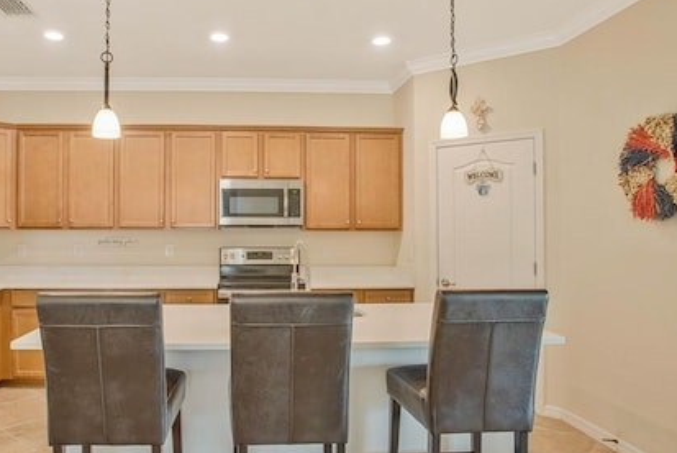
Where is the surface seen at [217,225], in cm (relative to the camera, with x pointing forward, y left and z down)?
(454, 113, -1)

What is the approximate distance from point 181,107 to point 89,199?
1.22 m

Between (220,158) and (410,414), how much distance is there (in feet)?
9.95

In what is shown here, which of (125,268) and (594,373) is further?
(125,268)

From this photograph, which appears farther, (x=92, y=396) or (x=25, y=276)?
(x=25, y=276)

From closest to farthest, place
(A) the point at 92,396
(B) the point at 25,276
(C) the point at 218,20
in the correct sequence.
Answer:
(A) the point at 92,396 < (C) the point at 218,20 < (B) the point at 25,276

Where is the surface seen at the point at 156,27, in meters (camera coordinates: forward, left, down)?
(3.40, 1.28, -1.39)

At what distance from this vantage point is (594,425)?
11.7 feet

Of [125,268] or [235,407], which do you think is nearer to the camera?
[235,407]

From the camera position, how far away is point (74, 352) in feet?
5.42

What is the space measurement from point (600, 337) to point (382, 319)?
1.74 metres

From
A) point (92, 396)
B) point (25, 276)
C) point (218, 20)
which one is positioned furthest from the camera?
point (25, 276)

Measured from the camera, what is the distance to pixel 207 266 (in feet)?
15.8

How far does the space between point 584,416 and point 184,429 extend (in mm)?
2755

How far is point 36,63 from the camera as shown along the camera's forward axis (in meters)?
4.01

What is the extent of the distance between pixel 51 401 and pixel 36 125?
11.3ft

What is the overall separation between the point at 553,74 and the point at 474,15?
796mm

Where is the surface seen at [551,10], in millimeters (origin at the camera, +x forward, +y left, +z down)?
(3521, -1361, -1404)

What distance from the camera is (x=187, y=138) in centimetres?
450

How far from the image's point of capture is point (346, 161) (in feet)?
15.7

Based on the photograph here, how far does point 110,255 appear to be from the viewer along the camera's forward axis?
4.65 m

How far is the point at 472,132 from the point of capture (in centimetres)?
417

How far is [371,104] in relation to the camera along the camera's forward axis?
5.01m
